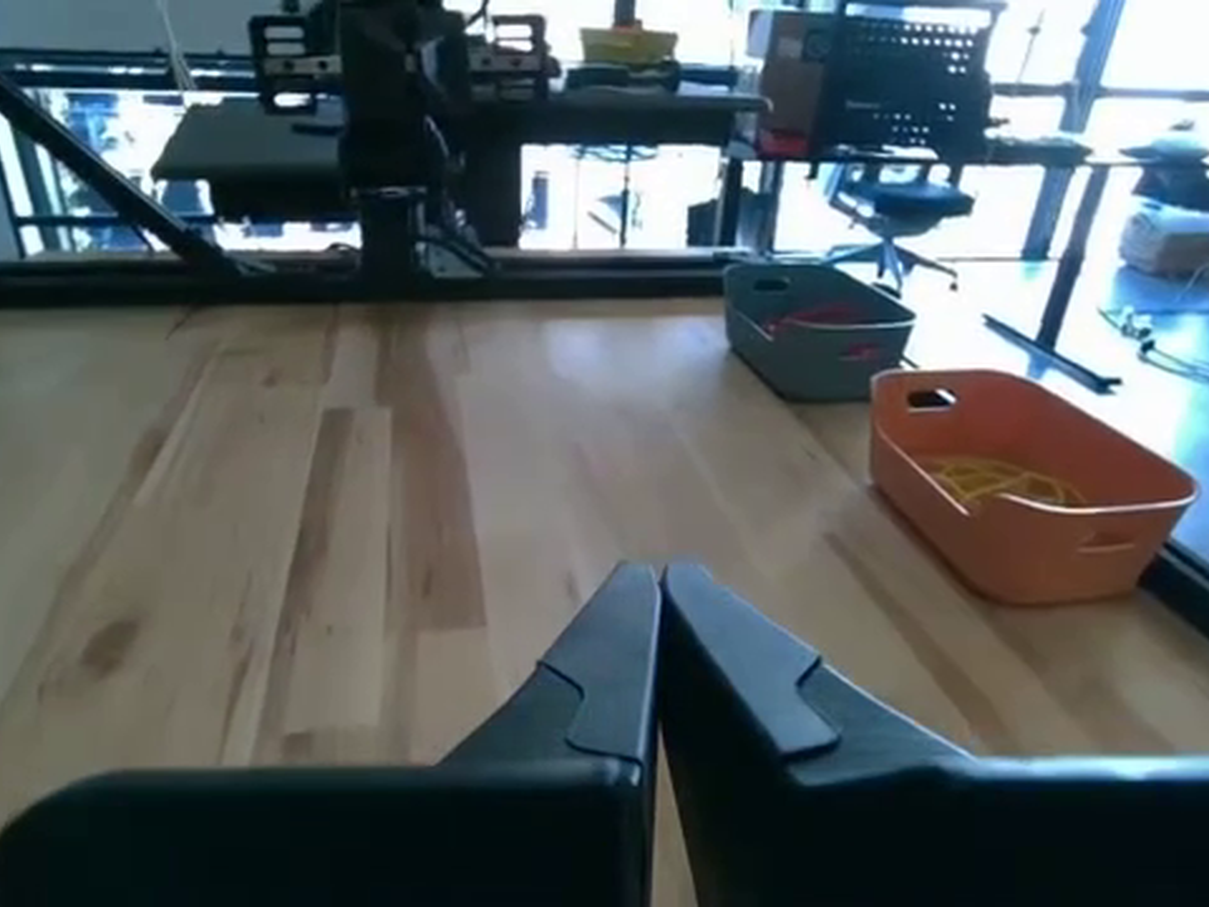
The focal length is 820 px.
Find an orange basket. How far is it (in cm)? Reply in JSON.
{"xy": [1044, 553], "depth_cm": 35.5}
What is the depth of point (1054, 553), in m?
0.35
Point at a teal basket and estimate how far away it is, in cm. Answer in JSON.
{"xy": [819, 328], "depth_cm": 53.7}
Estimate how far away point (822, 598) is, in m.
0.38
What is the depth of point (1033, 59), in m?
3.68
